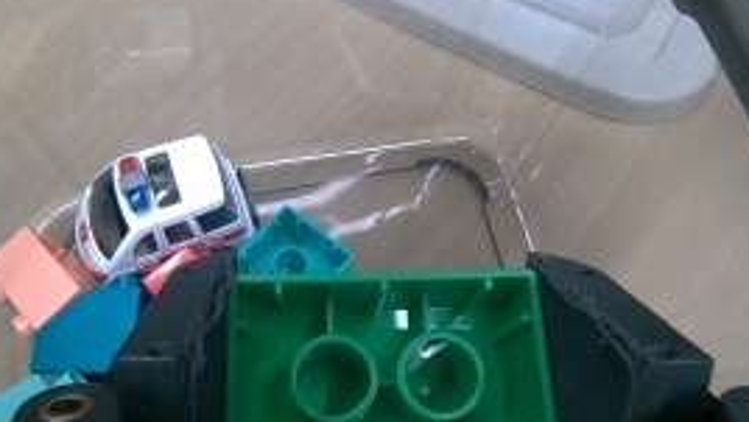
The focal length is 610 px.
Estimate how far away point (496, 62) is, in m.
0.271
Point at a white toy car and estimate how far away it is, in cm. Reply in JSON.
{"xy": [166, 202], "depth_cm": 20.0}
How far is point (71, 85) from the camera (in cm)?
26.8
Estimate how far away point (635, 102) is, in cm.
25.5
